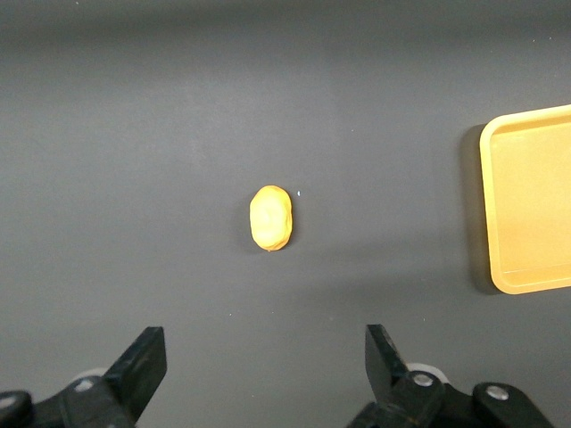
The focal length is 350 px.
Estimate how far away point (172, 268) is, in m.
0.539
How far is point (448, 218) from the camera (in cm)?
52.6
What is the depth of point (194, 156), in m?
0.518
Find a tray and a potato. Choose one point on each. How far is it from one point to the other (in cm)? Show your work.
Tray: pixel (526, 214), depth: about 51.4 cm
Potato: pixel (270, 218), depth: about 47.5 cm
Offset in the image plane: about 38.2 cm
Depth offset = 51.4 - 47.5 = 3.9 cm
Total distance = sqrt(offset in the image plane^2 + depth offset^2) = sqrt(38.2^2 + 3.9^2) = 38.4 cm
